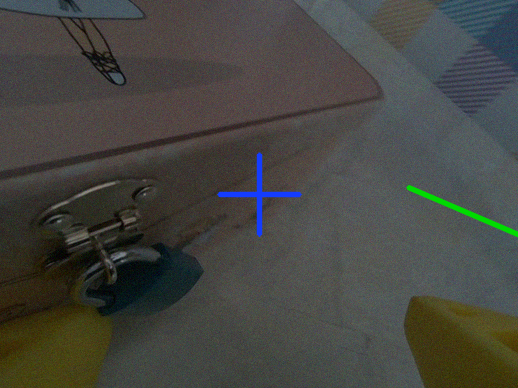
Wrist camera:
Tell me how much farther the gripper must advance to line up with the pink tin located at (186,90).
About 0.6 centimetres

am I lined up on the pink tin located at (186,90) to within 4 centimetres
No

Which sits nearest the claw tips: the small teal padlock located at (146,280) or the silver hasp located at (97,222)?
The small teal padlock

